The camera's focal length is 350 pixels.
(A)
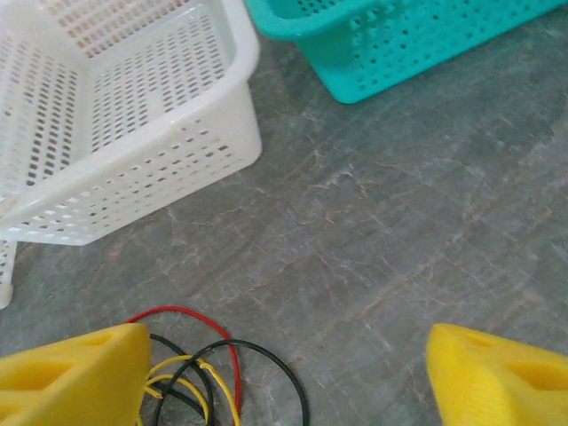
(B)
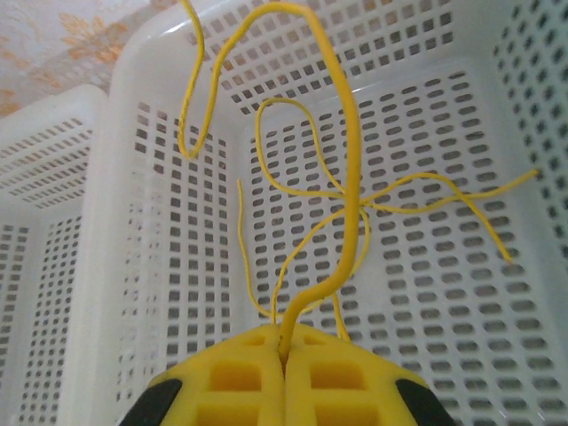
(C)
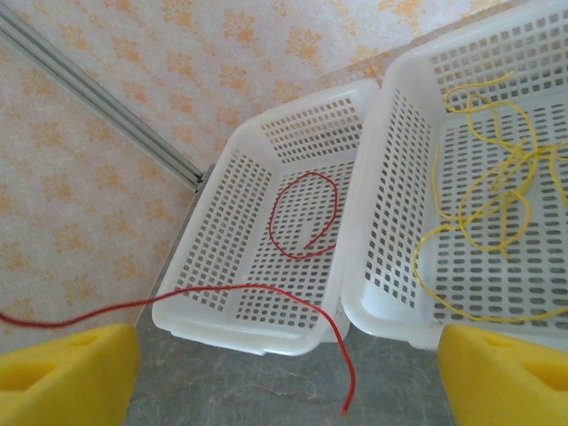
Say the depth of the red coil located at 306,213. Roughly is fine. ~52 cm.
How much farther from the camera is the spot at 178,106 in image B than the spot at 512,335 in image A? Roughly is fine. 7 cm.
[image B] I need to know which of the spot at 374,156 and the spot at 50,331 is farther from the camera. The spot at 50,331.
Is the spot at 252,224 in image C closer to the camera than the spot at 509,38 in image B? No.
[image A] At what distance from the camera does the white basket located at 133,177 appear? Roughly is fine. ~24 cm.
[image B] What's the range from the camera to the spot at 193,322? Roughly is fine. ~22 cm.
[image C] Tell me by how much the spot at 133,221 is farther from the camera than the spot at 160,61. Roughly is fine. ~14 cm.
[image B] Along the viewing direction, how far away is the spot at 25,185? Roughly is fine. ~35 cm.
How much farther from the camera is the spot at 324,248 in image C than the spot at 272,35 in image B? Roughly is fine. 23 cm.
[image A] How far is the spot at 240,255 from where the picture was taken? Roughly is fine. ~26 cm.
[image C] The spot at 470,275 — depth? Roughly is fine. ~34 cm.
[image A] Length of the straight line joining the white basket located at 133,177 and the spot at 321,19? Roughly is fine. ~16 cm.
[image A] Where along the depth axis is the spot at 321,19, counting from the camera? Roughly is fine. ~18 cm.
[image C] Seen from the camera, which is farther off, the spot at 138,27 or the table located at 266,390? The spot at 138,27.
